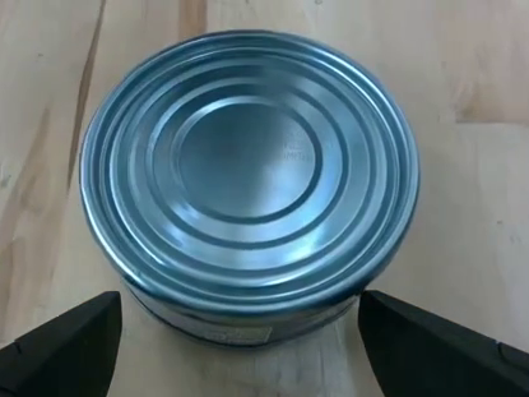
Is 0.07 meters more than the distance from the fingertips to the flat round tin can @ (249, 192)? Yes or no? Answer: Yes
